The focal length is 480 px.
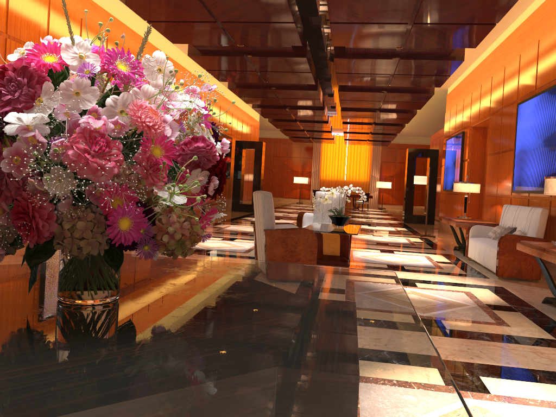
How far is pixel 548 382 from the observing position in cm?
277

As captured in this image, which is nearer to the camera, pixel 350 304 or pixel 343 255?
pixel 350 304

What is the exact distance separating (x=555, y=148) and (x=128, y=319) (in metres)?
6.61

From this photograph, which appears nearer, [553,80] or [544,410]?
[544,410]

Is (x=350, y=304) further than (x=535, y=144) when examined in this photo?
No

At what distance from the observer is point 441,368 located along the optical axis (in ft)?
2.75

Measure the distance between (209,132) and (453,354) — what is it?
2.66 m

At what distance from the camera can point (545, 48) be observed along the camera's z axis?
6934 millimetres

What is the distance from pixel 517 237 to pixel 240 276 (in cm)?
548

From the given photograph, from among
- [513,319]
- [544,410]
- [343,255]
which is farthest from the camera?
[343,255]

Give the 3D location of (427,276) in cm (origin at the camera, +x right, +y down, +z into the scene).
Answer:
(189, 110, 608)

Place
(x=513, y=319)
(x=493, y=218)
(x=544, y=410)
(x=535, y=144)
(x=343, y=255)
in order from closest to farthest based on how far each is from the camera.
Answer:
(x=544, y=410) < (x=513, y=319) < (x=343, y=255) < (x=535, y=144) < (x=493, y=218)

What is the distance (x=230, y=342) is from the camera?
91cm

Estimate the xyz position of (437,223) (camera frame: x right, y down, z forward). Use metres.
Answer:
(5.58, 1.20, 16.86)

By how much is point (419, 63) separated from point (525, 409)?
688cm

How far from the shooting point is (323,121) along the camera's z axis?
55.8 feet

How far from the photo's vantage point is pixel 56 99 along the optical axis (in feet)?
3.04

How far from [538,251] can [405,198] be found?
11.7 meters

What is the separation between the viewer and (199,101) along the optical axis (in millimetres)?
1072

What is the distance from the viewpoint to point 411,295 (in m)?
4.88

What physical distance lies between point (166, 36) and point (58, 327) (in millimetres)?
7324

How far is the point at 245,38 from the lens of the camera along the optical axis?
24.6 ft

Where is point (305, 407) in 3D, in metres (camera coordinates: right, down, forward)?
(0.04, 0.30, 0.66)
